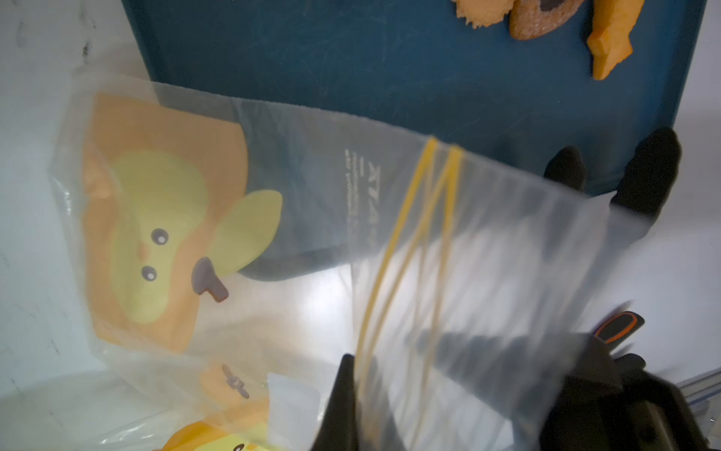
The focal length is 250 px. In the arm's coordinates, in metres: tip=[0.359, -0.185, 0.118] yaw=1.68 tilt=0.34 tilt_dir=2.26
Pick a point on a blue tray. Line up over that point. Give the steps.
Blue tray: pixel (389, 78)
Where the gripper would land: (322, 259)
Offset right in the image ≈ 0.046 m
Offset up in the image ≈ 0.113 m
Image right, in the arm's axes = (cos(yaw), sin(yaw)) = (cos(1.68), sin(1.68)) = (-0.109, 0.994)
Image up, in the arm's axes = (-sin(yaw), cos(yaw)) = (-0.994, -0.109)
Move = offset right × image right + offset up × image up = 0.046 × (-0.109, 0.994) + 0.113 × (-0.994, -0.109) = (-0.117, 0.033) m
New position = tip + move = (0.359, -0.185) + (-0.117, 0.033) = (0.242, -0.152) m
Distance to move = √((-0.117)² + 0.033²) = 0.122 m
Lined up to begin with (within 0.02 m)? 0.122 ≥ 0.02, so no
